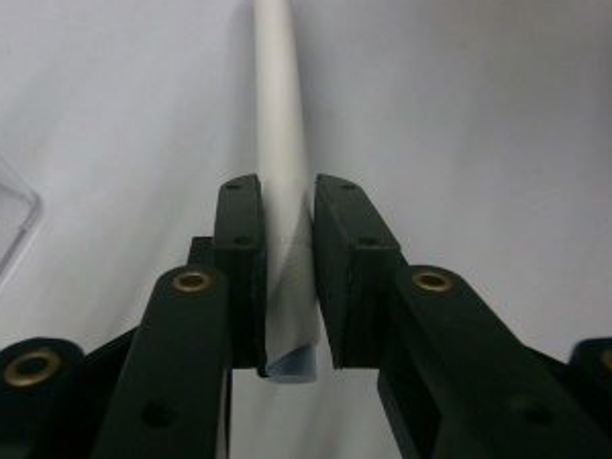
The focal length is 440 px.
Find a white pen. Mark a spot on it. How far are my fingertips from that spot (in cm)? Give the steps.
Where the fingertips would meet: at (276, 215), depth: about 10.8 cm
White pen: at (280, 143), depth: about 10.3 cm
Forward = object depth - fingertip depth = 10.3 - 10.8 = -0.5 cm
Right of the fingertips: about 0.1 cm
Down from the fingertips: about -1.7 cm
Distance = sqrt(forward^2 + right^2 + down^2) = sqrt((-0.5)^2 + 0.1^2 + (-1.7)^2) = 1.8 cm
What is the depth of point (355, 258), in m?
0.077
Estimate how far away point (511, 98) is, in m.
0.157
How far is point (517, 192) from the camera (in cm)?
14.2
